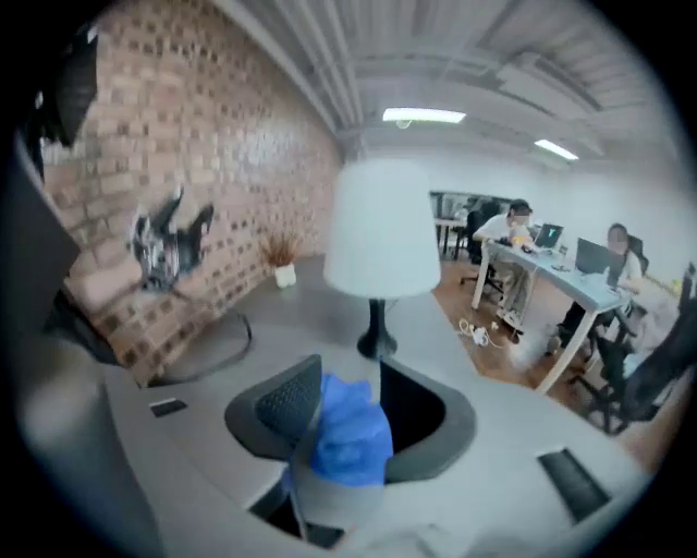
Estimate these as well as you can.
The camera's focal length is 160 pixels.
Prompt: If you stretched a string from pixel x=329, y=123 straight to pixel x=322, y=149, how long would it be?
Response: 0.79 metres

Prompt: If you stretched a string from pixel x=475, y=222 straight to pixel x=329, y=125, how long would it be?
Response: 2.68 metres

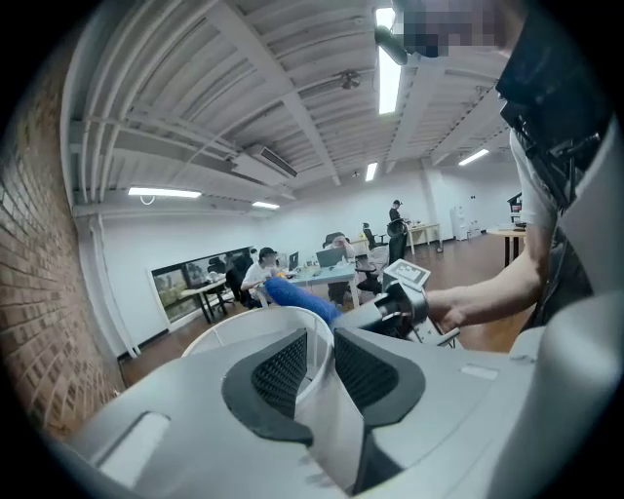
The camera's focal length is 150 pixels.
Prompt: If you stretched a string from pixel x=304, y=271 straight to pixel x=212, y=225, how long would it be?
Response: 3.67 metres

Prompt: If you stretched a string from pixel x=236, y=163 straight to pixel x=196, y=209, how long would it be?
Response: 1.72 metres

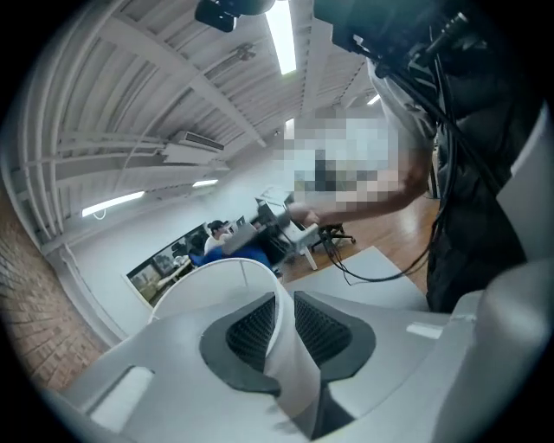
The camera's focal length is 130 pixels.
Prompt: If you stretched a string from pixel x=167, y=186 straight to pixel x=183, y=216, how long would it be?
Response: 1.24 metres

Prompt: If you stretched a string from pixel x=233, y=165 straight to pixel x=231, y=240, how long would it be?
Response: 5.32 metres

